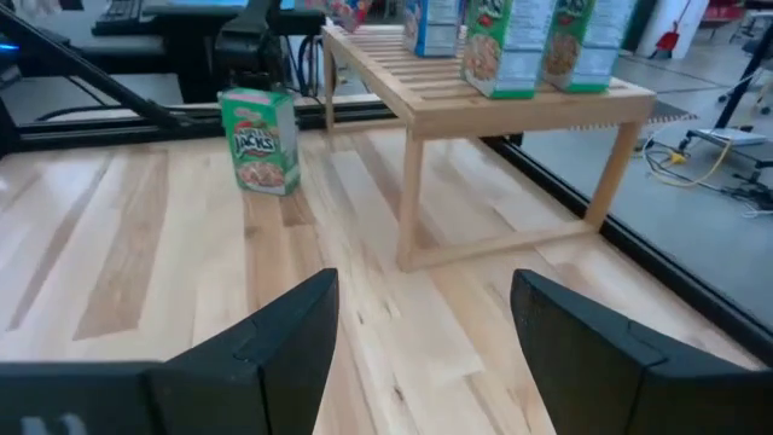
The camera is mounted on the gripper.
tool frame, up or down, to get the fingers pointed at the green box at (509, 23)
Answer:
Up.
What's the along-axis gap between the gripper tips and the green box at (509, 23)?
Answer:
Roughly 237 mm.
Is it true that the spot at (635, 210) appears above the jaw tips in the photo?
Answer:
Yes.
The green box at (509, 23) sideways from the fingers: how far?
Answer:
Right: 80 mm.
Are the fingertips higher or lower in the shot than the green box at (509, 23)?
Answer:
Lower.
